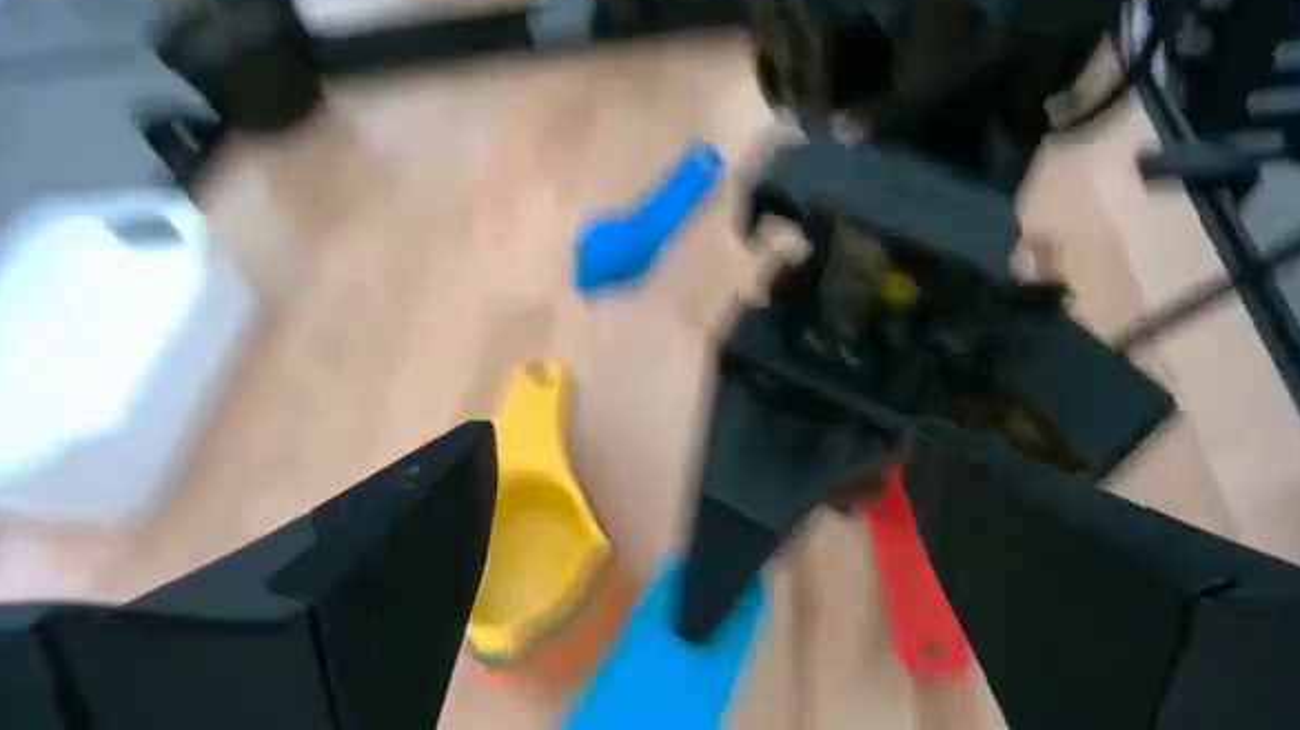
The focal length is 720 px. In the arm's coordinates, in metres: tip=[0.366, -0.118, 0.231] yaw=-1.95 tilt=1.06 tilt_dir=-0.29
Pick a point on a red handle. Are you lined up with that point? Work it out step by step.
Red handle: pixel (930, 642)
Where the gripper would land if lowered vertically: (738, 656)
Offset right in the image ~ 0.074 m
Offset up in the image ~ 0.036 m
Image right, in the arm's axes = (cos(yaw), sin(yaw)) = (cos(-1.95), sin(-1.95)) = (-0.370, -0.929)
Image up, in the arm's axes = (-sin(yaw), cos(yaw)) = (0.929, -0.370)
Move = offset right * image right + offset up * image up = 0.074 * (-0.370, -0.929) + 0.036 * (0.929, -0.370) = (0.006, -0.082) m
Goal = tip + move = (0.366, -0.118) + (0.006, -0.082) = (0.372, -0.200) m
Length of the move = sqrt(0.006**2 + (-0.082)**2) = 0.082 m
Lined up (within 0.02 m)? 0.082 >= 0.02, so no
